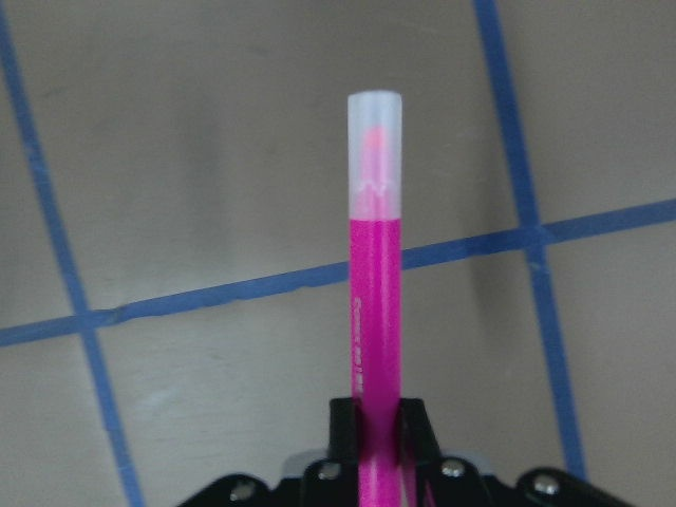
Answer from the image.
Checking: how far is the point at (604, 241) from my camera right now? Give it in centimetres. around 23.4 centimetres
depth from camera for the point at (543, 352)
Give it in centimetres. around 24.4 centimetres
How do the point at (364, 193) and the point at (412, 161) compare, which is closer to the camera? the point at (364, 193)
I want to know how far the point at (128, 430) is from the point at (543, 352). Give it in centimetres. around 22.9 centimetres
